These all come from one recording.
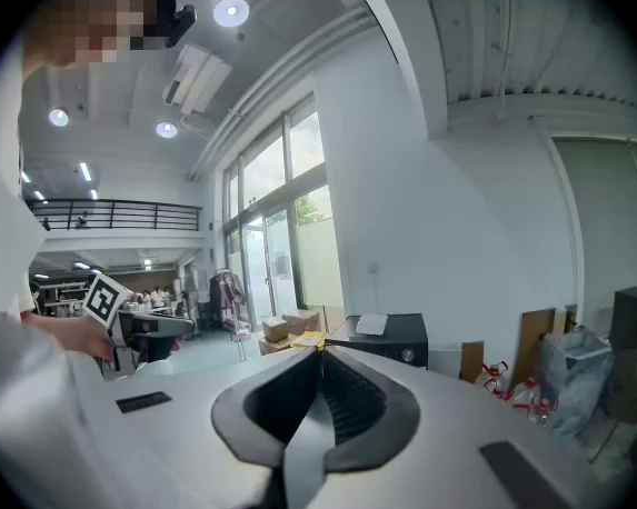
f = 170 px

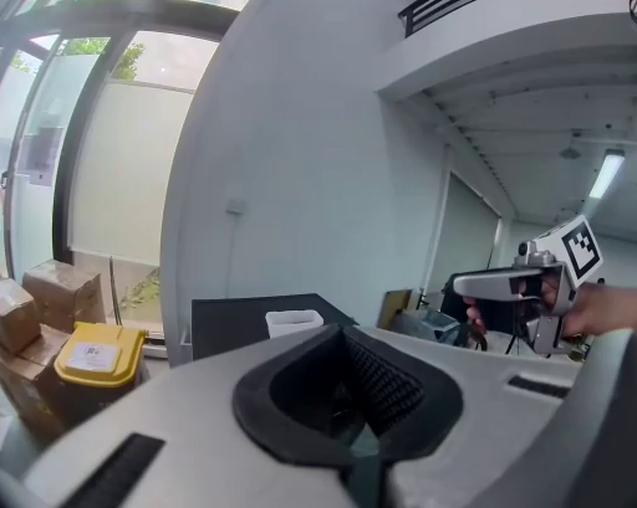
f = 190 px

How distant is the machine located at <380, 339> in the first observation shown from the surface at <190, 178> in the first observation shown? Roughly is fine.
6.1m
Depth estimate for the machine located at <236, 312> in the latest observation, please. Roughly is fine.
0.7m
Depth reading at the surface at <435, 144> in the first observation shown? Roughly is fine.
1.2m
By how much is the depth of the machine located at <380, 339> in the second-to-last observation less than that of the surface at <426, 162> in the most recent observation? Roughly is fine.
0.7m
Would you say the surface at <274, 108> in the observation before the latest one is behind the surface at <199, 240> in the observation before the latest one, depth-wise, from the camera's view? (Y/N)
N
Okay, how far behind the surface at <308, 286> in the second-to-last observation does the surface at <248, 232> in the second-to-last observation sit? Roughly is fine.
1.0m
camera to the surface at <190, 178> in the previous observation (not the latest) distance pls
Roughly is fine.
4.2m
